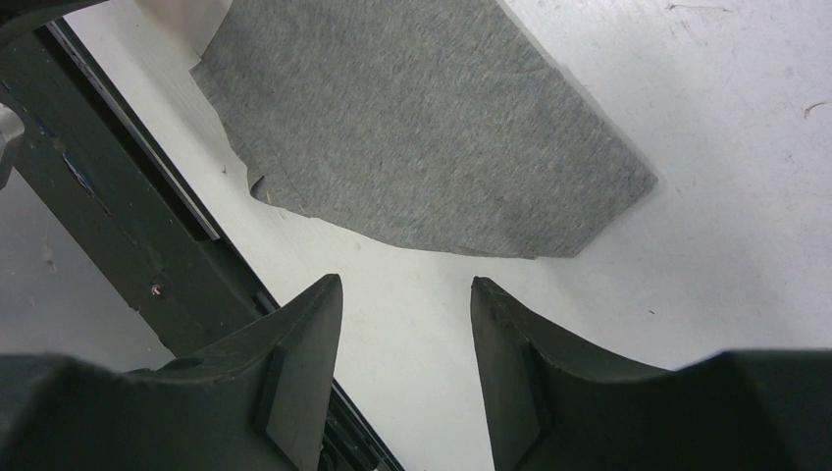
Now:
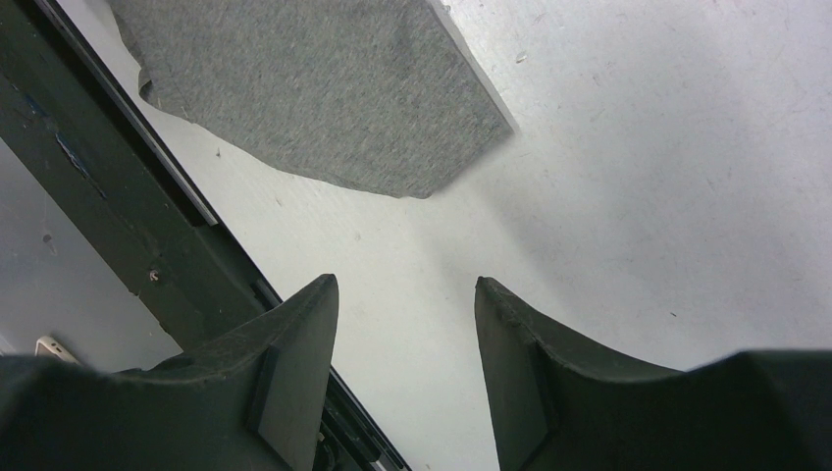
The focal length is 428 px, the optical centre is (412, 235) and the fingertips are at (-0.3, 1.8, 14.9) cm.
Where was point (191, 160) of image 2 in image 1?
[196, 176]
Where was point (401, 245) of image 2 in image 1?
[400, 254]
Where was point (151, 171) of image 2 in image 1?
[157, 188]
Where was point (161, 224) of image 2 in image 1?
[164, 239]
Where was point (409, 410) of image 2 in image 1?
[408, 417]
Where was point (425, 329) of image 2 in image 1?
[422, 334]
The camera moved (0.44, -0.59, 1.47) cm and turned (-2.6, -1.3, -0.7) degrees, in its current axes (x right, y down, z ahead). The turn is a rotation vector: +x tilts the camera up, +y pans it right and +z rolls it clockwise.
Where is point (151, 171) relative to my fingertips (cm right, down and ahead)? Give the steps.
In image 1: (157, 188)
Lens distortion: small
Corrected for the turn = (157, 188) rotated by (2.6, 1.3, 0.7) degrees = (169, 166)
Shift in x = 169 - 151 = 18 px
Pixels from centre = 169 - 412 = -243 px
Depth = (focal length × move right - pixels from centre × move ahead) / shift = (428 × 0.44 - (-243) × 1.47) / 18 = (188.32 - (-357.21)) / 18 = 545.53 / 18 = 30.3 cm
Right of the camera ≈ -18.8 cm
Down from the camera ≈ -4.6 cm
Offset = (right, down, depth) - fingertips = (-18.8, -4.6, 30.3) - (-0.3, 1.8, 14.9) = (-18.5, -6.4, 15.4) cm
Would the fingertips close on that exact spot? no
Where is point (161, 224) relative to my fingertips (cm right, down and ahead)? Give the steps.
In image 1: (164, 239)
Lens distortion: small
Corrected for the turn = (164, 239) rotated by (2.6, 1.3, 0.7) degrees = (177, 217)
Shift in x = 177 - 161 = 16 px
Pixels from centre = 177 - 412 = -235 px
Depth = (focal length × move right - pixels from centre × move ahead) / shift = (428 × 0.44 - (-235) × 1.47) / 16 = (188.32 - (-345.45)) / 16 = 533.77 / 16 = 33.4 cm
Right of the camera ≈ -19.9 cm
Down from the camera ≈ -0.9 cm
Offset = (right, down, depth) - fingertips = (-19.9, -0.9, 33.4) - (-0.3, 1.8, 14.9) = (-19.6, -2.7, 18.5) cm
Would the fingertips close on that exact spot? no
